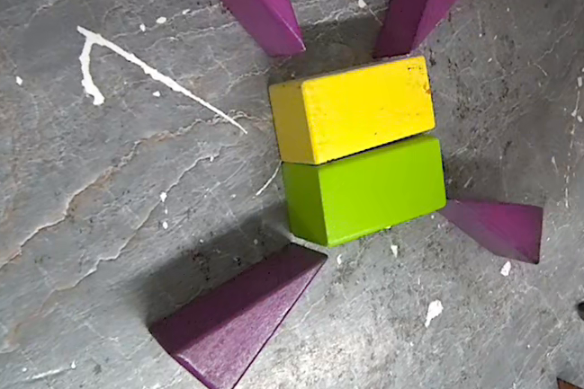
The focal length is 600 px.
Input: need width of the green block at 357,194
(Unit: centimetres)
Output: 3.0
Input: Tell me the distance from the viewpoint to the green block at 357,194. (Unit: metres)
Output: 0.229
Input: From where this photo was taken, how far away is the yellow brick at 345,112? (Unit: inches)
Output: 8.9
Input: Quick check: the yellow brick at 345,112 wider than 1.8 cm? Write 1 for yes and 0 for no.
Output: 1
